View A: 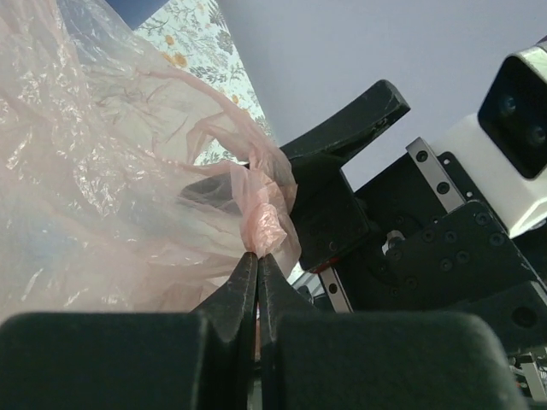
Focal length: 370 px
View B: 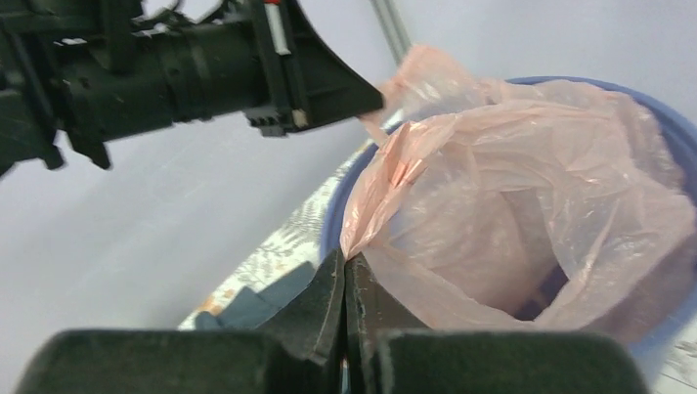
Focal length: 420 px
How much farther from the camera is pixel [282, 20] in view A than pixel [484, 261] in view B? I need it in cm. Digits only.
63.1

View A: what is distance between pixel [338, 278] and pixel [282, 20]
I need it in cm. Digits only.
78.1

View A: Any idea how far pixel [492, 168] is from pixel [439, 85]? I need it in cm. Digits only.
63.6

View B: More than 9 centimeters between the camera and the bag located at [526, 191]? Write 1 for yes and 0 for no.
1

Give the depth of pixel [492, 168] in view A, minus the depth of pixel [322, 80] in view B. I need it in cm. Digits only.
-12.2

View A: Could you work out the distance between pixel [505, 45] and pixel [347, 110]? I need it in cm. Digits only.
64.2

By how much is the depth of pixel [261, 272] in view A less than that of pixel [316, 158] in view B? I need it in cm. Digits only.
71.7

